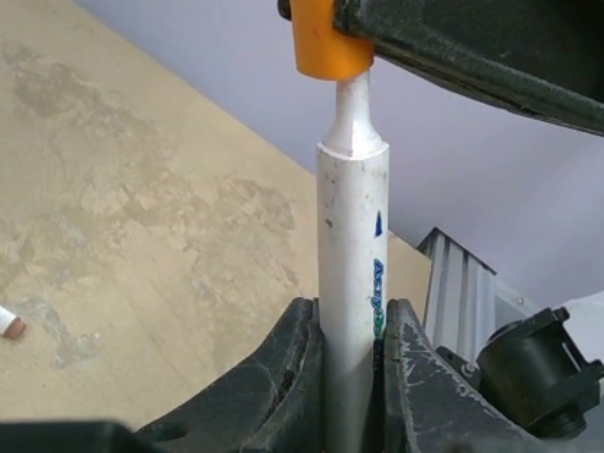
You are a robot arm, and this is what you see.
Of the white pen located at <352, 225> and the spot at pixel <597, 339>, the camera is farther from the spot at pixel <597, 339>.
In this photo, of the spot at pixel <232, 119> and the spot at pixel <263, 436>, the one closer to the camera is the spot at pixel <263, 436>.
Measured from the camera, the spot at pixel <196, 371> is 0.445 m away.
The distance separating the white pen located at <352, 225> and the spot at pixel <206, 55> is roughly 0.644 m.
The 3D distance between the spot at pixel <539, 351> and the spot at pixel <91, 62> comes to 0.485 m.
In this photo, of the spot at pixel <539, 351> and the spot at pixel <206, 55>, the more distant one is the spot at pixel <206, 55>.
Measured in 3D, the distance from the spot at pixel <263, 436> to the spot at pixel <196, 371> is 0.385 m.
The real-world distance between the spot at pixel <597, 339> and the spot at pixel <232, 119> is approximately 0.444 m.
